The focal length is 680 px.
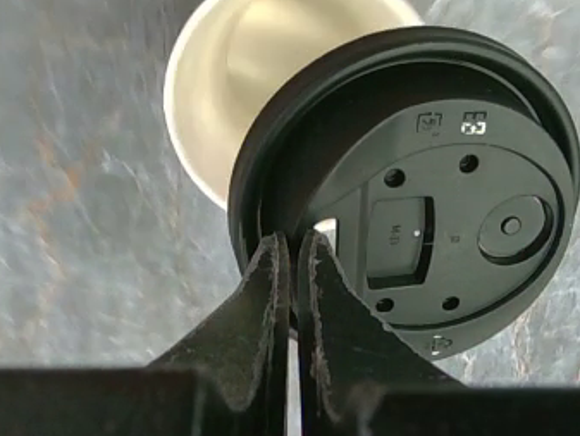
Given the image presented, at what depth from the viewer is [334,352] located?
8.4cm

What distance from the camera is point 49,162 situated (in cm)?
31.7

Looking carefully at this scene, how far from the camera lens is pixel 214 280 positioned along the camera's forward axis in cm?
34.0

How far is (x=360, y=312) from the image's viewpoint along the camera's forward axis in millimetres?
97

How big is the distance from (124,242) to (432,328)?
0.662 feet

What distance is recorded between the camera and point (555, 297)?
1.139 feet

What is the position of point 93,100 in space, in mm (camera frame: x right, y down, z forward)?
(-89, -54, 306)

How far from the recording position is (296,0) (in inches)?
11.17

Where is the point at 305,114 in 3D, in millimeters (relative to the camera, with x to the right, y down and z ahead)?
(3, -23, 146)

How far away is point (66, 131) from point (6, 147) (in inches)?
1.16

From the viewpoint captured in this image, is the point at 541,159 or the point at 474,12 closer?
the point at 541,159

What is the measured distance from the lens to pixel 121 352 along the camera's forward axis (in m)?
0.355

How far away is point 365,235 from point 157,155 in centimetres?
18.7

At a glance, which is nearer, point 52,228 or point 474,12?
point 474,12

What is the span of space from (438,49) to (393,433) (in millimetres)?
122

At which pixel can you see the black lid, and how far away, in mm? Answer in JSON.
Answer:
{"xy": [432, 195], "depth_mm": 148}

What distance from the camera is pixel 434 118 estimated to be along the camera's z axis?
0.447 feet

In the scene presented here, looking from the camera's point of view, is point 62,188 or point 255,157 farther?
point 62,188
